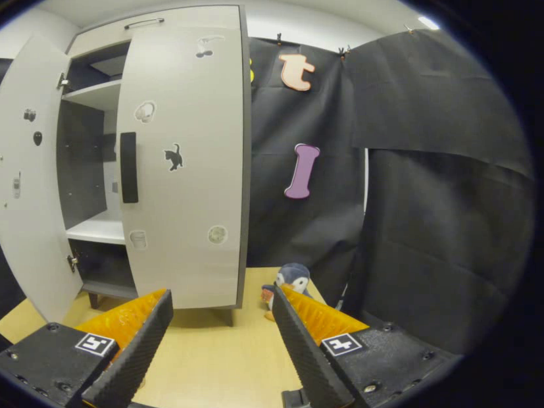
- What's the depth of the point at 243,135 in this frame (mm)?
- Approximately 367 mm.
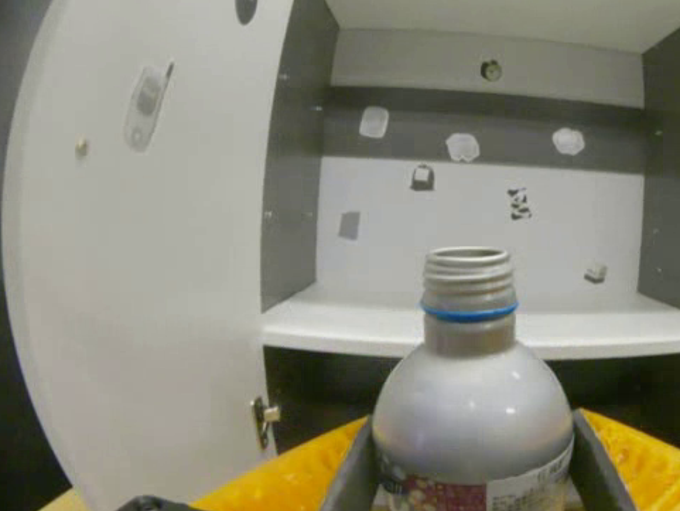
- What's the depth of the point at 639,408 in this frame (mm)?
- Approximately 490 mm.
